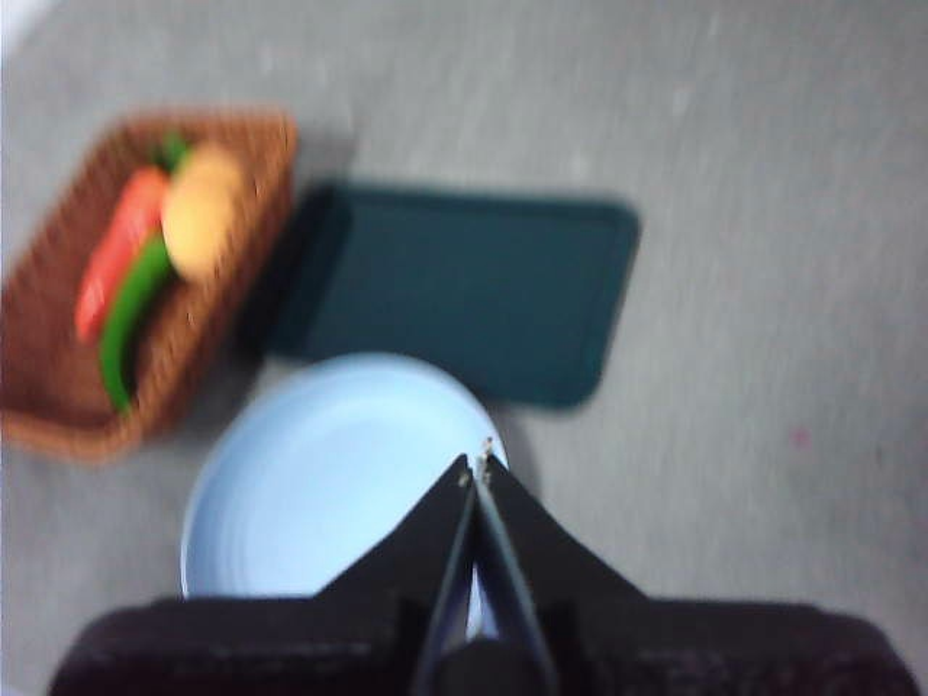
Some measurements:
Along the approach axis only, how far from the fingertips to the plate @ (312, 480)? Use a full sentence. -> Projected onto the approach axis, the distance from the fingertips to the plate @ (312, 480) comes to 0.242 m.
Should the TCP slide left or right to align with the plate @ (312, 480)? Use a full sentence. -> Relative to the end effector, the plate @ (312, 480) falls on the left.
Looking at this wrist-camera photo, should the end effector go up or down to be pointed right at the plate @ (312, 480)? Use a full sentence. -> To aim directly at the plate @ (312, 480), the end effector must shift, in its own camera frame, down.
